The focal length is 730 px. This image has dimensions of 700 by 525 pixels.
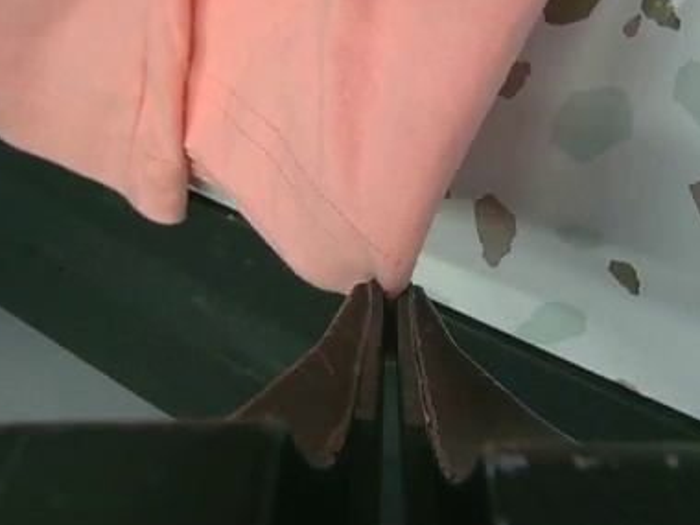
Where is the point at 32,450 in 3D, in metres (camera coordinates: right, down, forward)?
(-0.015, 0.009, 0.035)

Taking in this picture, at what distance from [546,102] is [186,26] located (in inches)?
3.95

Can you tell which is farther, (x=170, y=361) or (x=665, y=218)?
(x=170, y=361)

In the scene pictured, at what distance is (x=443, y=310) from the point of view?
0.215 meters

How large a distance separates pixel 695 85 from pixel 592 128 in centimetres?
2.5

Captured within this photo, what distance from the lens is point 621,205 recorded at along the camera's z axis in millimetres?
168

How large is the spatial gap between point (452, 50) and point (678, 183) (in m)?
0.062

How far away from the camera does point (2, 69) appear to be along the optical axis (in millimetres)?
241

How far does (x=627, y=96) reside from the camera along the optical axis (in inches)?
6.12

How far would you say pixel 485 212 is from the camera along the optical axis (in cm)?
19.1

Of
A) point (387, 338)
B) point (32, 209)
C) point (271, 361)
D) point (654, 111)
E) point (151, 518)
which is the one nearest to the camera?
point (151, 518)

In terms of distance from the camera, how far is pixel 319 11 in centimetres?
16.6

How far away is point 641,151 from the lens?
16.0 cm

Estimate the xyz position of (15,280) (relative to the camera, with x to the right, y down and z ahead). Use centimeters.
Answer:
(-15.4, 0.8, 34.5)

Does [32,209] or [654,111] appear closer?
[654,111]

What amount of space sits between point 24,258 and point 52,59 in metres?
0.128

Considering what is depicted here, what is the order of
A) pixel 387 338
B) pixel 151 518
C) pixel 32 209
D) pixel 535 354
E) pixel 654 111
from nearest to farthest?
pixel 151 518 → pixel 387 338 → pixel 654 111 → pixel 535 354 → pixel 32 209

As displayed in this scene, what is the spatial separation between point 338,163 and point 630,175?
0.224 feet

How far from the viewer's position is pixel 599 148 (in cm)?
16.5

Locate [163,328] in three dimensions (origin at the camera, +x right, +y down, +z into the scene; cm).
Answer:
(-7.3, 2.6, 29.4)

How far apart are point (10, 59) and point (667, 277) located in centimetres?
21.1

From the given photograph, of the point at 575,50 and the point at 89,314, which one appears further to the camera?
the point at 89,314

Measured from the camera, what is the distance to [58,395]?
1.231ft
